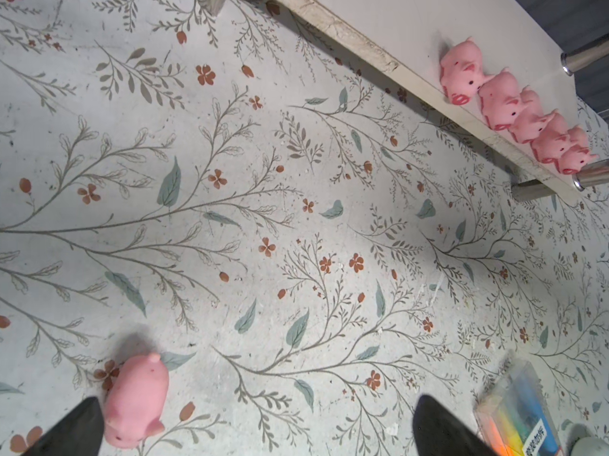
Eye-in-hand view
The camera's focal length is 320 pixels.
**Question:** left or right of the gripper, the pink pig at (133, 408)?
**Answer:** Left

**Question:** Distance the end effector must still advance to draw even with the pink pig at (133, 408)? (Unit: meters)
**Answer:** 0.051 meters

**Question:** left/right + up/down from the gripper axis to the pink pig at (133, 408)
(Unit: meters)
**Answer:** 0.065 meters left and 0.066 meters down

